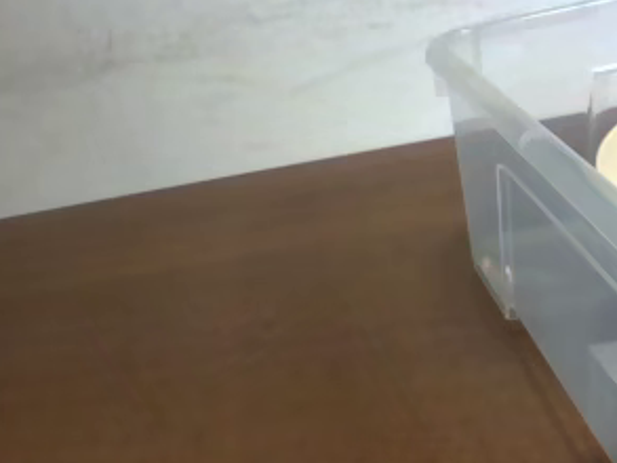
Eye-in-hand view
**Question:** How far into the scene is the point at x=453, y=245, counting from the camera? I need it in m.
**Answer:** 0.468m

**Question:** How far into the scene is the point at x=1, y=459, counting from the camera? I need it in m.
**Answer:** 0.344m

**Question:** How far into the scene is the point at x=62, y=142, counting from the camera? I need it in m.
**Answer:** 0.610m

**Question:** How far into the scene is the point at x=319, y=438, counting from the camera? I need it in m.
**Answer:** 0.330m

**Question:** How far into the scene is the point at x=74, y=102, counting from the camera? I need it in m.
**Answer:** 0.594m

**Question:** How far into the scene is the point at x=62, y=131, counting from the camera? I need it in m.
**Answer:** 0.605m

